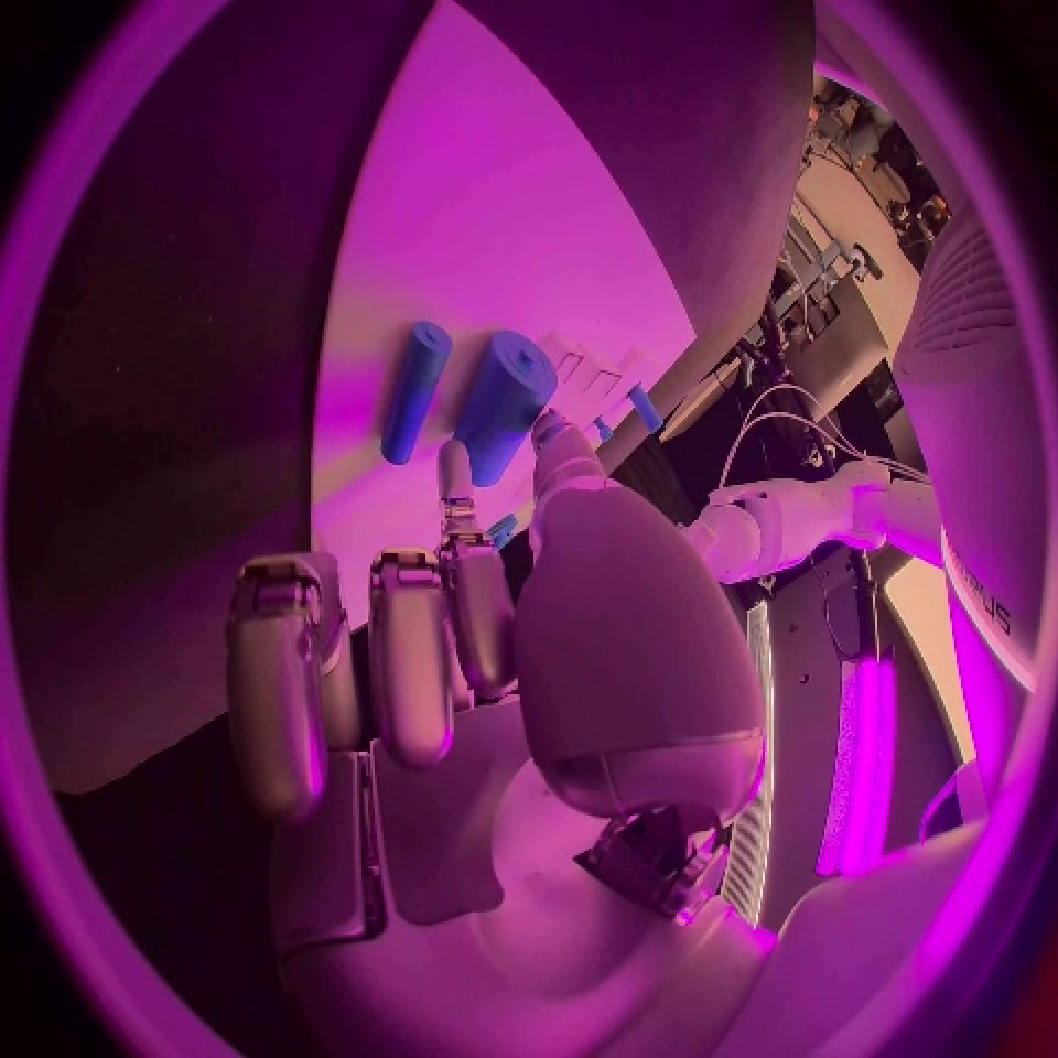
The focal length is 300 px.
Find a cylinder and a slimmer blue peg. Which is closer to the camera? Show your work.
Cylinder: pixel (503, 404), depth: about 12.2 cm
Slimmer blue peg: pixel (413, 391), depth: about 9.5 cm
Compare the depths: 9.5 < 12.2
Closer to the camera: slimmer blue peg
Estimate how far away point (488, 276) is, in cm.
9.4
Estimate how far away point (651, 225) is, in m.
0.115
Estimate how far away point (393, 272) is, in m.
0.070
